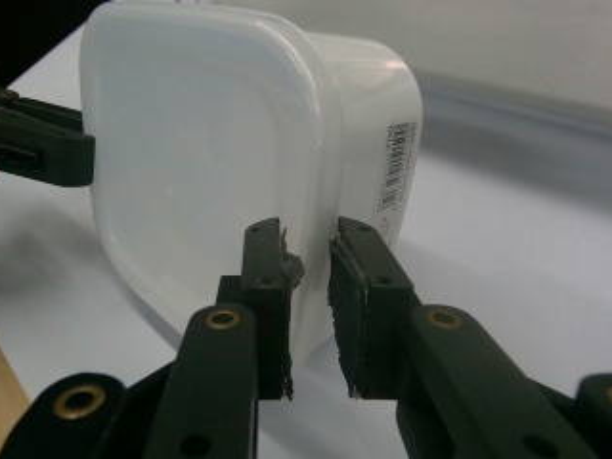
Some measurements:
1. Locate the container with one point. Return JSON.
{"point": [220, 152]}
2. distance from point (465, 303) to point (549, 343)? [mm] A rough figure will do. Return JSON.
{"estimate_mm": 31}
3. Which is nearer to us in this shot, point (567, 234) or point (224, 48)? Return JSON.
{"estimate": "point (224, 48)"}
